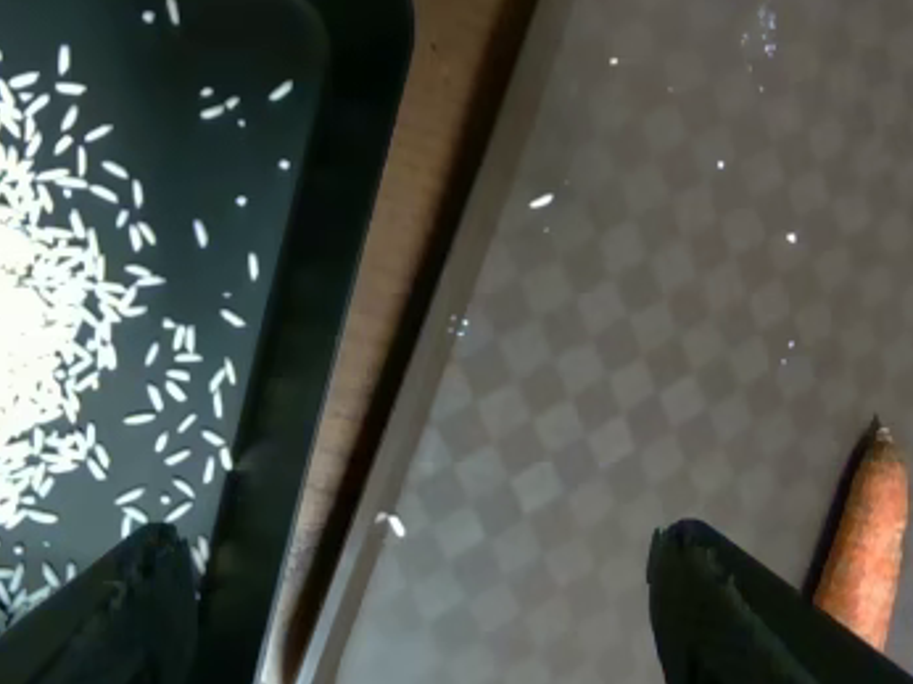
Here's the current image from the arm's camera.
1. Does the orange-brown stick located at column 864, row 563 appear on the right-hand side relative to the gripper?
yes
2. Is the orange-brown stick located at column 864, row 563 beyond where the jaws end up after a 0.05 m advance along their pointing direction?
yes
